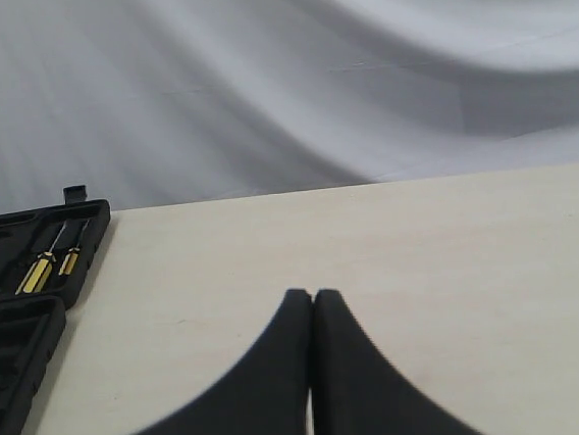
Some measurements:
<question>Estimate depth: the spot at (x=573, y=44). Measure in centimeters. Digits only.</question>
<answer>75</answer>
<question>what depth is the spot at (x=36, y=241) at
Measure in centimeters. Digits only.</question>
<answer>59</answer>
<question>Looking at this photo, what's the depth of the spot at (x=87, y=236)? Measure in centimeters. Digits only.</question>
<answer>59</answer>
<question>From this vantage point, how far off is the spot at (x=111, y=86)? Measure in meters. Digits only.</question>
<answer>0.88</answer>
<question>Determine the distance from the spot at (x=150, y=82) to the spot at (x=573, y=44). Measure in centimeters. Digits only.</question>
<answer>68</answer>
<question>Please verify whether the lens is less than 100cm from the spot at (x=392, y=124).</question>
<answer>Yes</answer>
